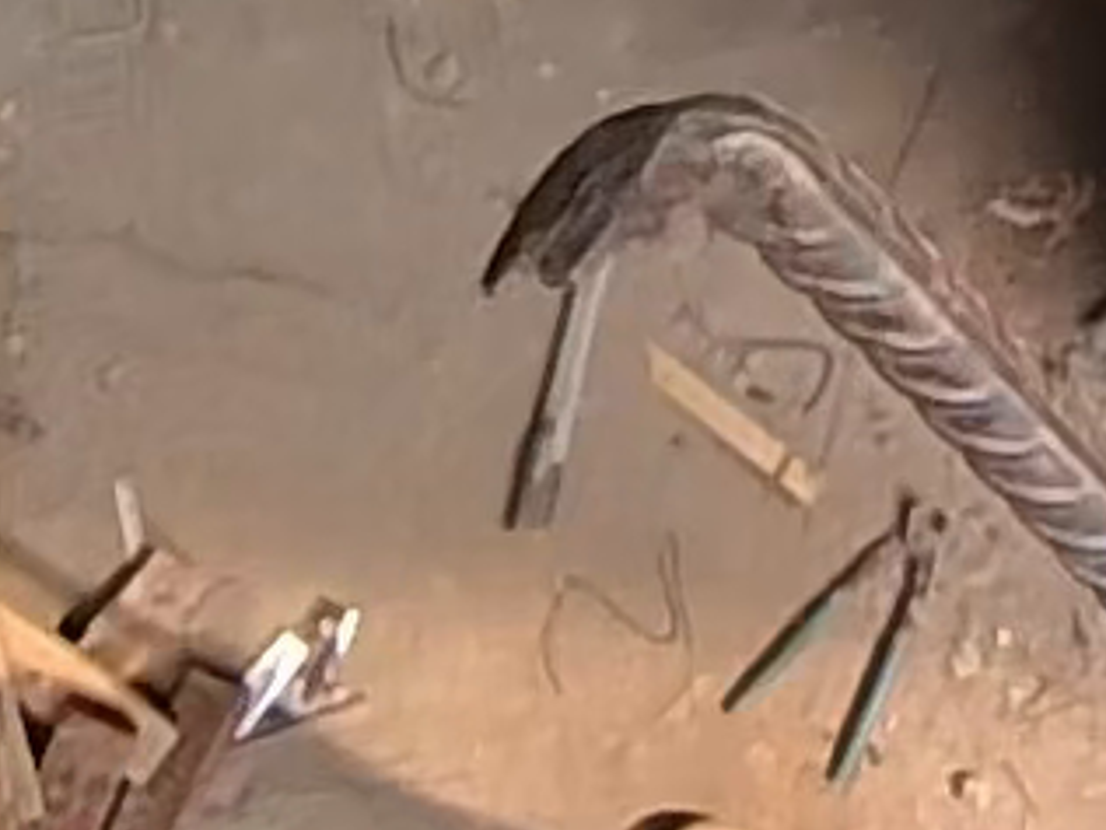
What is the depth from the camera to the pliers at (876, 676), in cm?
165.5
